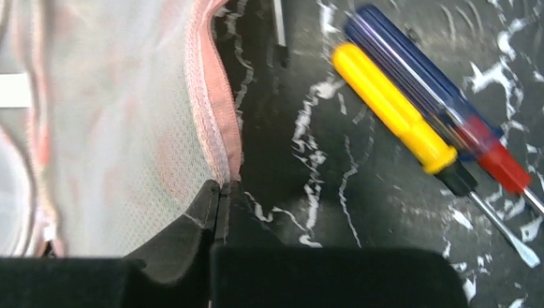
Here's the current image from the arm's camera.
Operator: What's the depth of the point at (36,184) in this frame? Tell me briefly.
Robot: Depth: 27.5 centimetres.
Operator: Hey, which is nearer the camera, the point at (420,183) or the point at (180,246)? Answer in a sentence.
Robot: The closer one is the point at (180,246).
Operator: Please report the distance between the lens and the point at (113,182). Answer in a sentence.
Robot: The camera is 25.5 centimetres from the point at (113,182).
Operator: In three-dimensional space, how far apart are the point at (430,50) and the point at (36,184)? Tell me briefly.
Robot: Roughly 26.8 centimetres in a straight line.
Operator: the depth at the point at (192,251)? Answer in a sentence.
Robot: That's 7.9 centimetres.
Operator: The point at (430,50) — depth? Answer in a sentence.
Robot: It's roughly 22.0 centimetres from the lens.
Operator: Guess how far the point at (330,179) is from the lens. Tell me briefly.
Robot: Depth: 24.0 centimetres.
